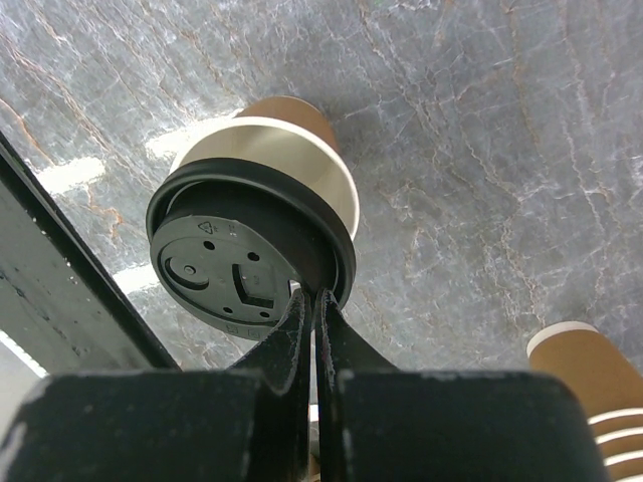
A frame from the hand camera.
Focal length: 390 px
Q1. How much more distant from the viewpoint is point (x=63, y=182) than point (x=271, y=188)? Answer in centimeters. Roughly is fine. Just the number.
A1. 15

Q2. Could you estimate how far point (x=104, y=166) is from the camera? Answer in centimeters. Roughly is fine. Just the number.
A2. 27

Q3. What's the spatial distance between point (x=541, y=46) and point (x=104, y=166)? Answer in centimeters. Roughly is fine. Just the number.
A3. 28

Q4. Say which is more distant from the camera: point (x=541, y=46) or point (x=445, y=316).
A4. point (x=445, y=316)

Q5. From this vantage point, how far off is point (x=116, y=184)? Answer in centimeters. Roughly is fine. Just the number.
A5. 28

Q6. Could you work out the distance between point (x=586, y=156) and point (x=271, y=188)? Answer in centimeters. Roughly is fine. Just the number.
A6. 23

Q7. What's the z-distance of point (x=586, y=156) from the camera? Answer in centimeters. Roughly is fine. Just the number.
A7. 25

